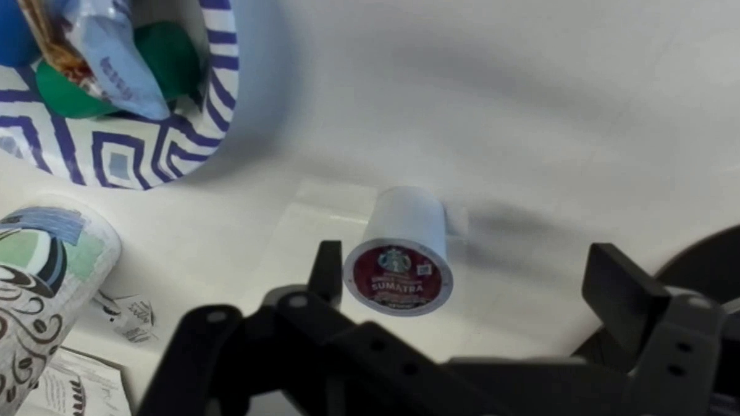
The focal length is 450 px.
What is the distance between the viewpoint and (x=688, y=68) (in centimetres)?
16.5

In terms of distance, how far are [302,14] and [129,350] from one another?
0.339 meters

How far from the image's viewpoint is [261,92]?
0.207m

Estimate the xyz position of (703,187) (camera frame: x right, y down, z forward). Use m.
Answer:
(0.143, -0.009, 0.192)

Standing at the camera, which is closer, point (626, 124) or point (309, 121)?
point (626, 124)

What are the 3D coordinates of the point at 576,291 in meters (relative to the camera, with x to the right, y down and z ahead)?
(0.113, 0.046, 0.245)

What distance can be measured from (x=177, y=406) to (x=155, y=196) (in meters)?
0.208

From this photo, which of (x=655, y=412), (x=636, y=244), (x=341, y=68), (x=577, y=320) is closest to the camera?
(x=655, y=412)

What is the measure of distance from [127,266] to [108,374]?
0.163 meters

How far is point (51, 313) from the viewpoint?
24.6cm

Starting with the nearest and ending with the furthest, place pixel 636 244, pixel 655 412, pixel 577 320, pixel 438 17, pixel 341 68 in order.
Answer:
pixel 655 412 < pixel 438 17 < pixel 341 68 < pixel 636 244 < pixel 577 320

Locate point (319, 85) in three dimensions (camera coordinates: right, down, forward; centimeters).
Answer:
(-2.2, -5.4, 19.9)

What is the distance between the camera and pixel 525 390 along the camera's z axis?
0.286 ft

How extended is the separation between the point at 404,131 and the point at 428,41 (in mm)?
42

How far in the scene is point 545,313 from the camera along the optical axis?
262 mm

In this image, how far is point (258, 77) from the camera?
202 millimetres

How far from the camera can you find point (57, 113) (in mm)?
212

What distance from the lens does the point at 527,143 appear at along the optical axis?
19.6 cm

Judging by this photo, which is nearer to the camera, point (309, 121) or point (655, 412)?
point (655, 412)

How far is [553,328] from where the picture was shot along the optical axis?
0.269 m

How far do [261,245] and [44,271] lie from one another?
113 mm

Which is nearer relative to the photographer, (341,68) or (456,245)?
(341,68)

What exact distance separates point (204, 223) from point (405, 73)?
0.154 metres
